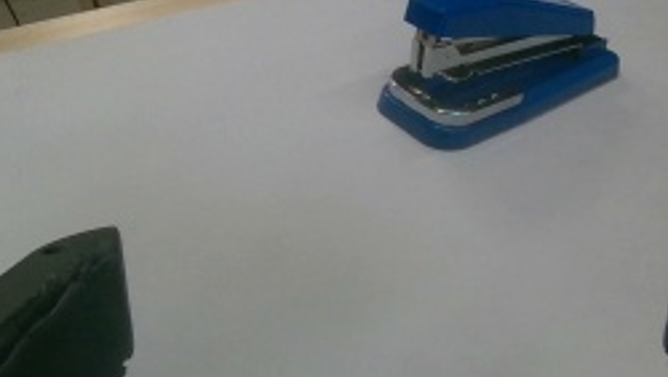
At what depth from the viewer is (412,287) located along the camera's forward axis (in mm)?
199

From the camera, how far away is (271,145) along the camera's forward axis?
26.8 cm

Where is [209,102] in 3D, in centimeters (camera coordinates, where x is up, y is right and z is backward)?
(4.3, -6.3, -29.9)

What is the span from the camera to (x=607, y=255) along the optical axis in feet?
0.69

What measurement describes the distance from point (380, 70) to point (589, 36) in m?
0.11

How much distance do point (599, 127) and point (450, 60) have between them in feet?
0.27

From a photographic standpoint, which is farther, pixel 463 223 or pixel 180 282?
pixel 463 223

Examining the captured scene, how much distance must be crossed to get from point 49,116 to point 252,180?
12.0 cm

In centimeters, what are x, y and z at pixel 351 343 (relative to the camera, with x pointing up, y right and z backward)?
(-4.9, 0.6, -18.1)

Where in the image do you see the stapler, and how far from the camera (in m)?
(501,60), 0.278 m

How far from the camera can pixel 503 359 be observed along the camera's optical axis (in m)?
0.18

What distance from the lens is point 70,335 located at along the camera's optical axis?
0.231ft

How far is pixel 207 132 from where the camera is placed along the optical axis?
27.8 centimetres

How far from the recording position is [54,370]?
6.7 cm

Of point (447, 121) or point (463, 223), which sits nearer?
point (463, 223)

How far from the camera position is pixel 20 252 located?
0.703 ft

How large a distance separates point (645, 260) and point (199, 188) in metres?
0.17
